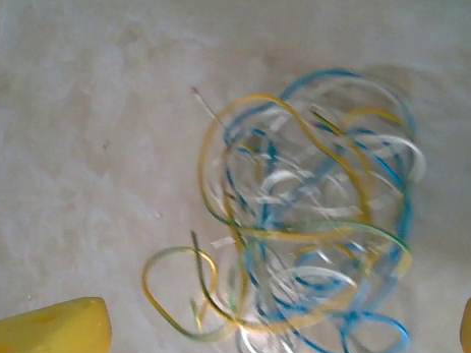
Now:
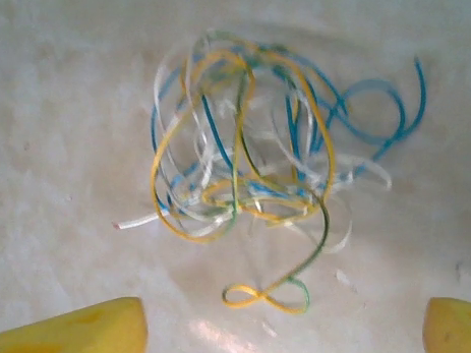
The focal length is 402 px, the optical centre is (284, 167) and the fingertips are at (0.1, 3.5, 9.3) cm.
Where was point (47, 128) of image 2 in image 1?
[132, 128]
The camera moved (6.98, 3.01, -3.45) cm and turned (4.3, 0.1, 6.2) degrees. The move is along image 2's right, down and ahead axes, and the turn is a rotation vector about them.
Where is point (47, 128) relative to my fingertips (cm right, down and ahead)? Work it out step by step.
Same point in image 1: (132, 128)
Lens distortion: small
With the camera's turn undone = (132, 128) rotated by (-4.3, -0.1, -6.2) degrees = (130, 175)
Disparity in x = 130 - 47 = 83 px
Pixels from centre = 130 - 284 = -154 px
Depth = (focal length × move right - pixels from centre × move ahead) / disparity = (402 × 6.98 - (-154) × (-3.45)) / 83 = (2805.96 - 531.3) / 83 = 2274.66 / 83 = 27.4 cm
Right of the camera ≈ -16.3 cm
Down from the camera ≈ -2.7 cm
From the fingertips = (right, down, depth) - fingertips = (-16.3, -2.7, 27.4) - (0.1, 3.5, 9.3) = (-16.4, -6.2, 18.1) cm
Would the fingertips close on that exact spot? no
